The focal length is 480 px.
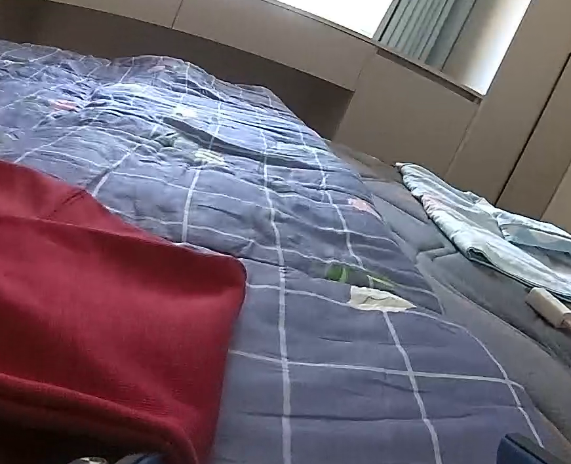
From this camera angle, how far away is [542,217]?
197.7cm

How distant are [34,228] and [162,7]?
5.025 ft

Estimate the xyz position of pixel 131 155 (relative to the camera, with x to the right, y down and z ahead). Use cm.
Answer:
(-14.0, -7.2, 43.0)

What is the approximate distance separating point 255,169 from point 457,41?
1.95 m

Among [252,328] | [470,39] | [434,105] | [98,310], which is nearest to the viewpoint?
[98,310]

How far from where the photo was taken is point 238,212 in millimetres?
379

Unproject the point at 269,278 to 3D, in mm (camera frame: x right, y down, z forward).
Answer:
(-10, 28, 297)

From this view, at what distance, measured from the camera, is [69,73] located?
81.2 cm

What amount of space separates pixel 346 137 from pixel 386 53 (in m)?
0.35

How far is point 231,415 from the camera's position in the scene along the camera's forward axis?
0.572ft

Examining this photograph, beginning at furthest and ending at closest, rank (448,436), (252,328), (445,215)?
1. (445,215)
2. (252,328)
3. (448,436)

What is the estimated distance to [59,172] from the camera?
1.100ft

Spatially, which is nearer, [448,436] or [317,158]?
[448,436]

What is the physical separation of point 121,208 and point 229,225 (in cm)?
7.8

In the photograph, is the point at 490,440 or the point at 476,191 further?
the point at 476,191

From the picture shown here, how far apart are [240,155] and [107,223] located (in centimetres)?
33.0

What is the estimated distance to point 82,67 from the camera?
35.84 inches

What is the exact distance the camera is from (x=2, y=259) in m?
0.18

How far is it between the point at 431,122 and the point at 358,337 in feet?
5.44

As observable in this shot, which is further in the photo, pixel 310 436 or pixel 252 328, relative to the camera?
pixel 252 328

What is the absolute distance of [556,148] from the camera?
1.86 m

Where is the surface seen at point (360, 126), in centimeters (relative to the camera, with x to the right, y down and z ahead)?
(26.4, -38.9, 174.9)

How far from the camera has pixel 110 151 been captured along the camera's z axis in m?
0.42
